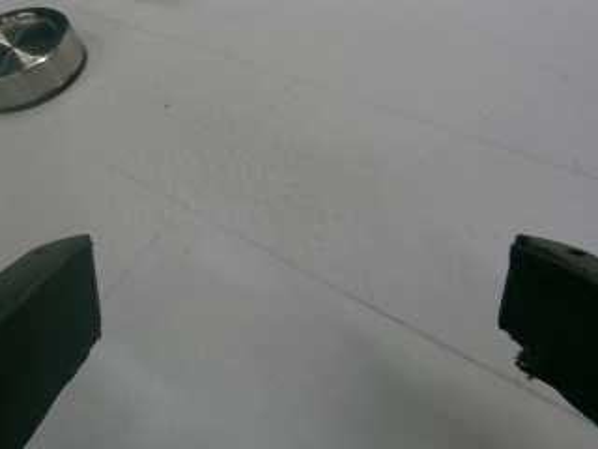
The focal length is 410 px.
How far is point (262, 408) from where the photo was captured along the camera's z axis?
0.132m

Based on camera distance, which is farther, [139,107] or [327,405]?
[139,107]

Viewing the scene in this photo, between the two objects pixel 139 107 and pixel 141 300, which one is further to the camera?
pixel 139 107

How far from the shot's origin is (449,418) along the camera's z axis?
13.0 cm

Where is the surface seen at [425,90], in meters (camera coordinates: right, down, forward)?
(0.062, -0.067, 0.208)

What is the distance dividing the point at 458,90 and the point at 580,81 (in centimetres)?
5.6

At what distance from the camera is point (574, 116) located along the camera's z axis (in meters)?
0.194

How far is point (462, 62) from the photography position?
217mm

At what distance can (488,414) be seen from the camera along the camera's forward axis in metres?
0.131

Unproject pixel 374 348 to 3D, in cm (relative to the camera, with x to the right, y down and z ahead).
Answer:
(2.5, 4.3, 14.2)

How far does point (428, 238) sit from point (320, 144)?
0.065 m

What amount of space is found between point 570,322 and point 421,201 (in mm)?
100

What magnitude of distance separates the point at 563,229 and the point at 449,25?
134 mm

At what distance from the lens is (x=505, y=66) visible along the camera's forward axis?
21.4cm

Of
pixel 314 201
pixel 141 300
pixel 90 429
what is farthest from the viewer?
pixel 314 201

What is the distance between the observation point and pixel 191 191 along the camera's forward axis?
179 millimetres

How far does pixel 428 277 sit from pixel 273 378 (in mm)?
68

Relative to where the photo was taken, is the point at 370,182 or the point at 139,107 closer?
the point at 370,182

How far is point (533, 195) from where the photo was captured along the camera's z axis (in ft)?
0.569

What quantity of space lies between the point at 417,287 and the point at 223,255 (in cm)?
7.5

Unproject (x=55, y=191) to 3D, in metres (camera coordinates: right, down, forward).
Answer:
(-0.116, -0.016, 0.182)

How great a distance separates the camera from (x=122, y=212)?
175 millimetres

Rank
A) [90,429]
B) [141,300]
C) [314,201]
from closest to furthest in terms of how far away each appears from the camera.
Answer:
[90,429] < [141,300] < [314,201]
